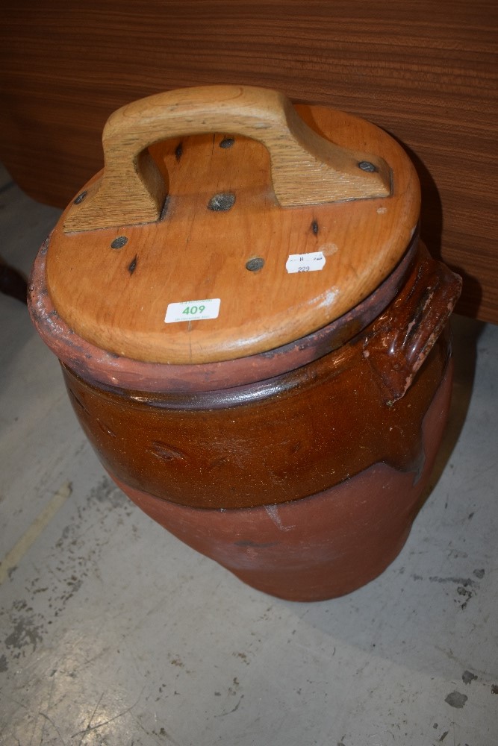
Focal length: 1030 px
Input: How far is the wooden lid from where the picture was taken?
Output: About 863 millimetres.
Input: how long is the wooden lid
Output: About 313 millimetres.
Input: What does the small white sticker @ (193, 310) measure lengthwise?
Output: About 43 millimetres.
